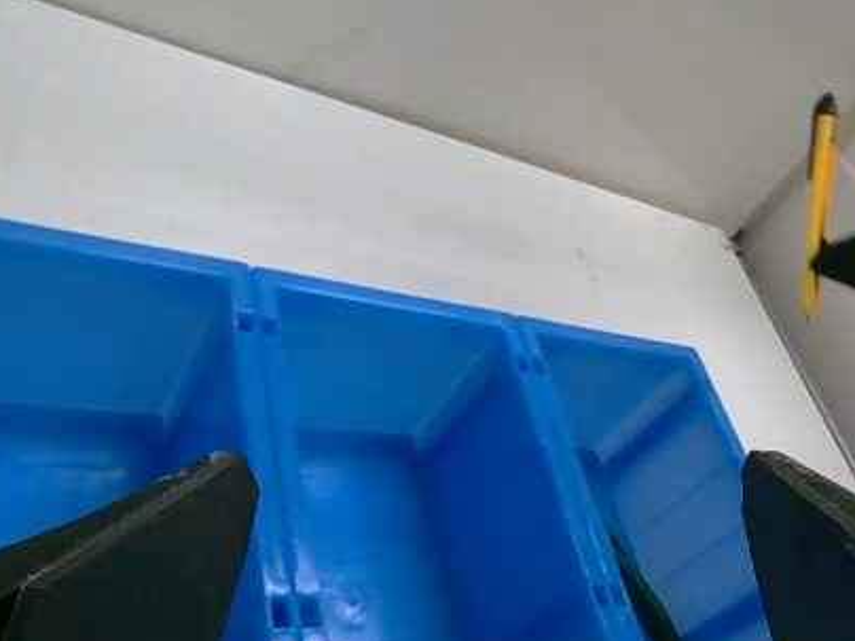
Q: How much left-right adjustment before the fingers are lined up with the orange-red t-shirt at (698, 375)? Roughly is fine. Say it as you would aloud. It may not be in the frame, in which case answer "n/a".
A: n/a
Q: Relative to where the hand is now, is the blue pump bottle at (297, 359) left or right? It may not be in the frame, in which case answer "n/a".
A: n/a
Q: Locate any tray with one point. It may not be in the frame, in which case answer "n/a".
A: (394, 559)
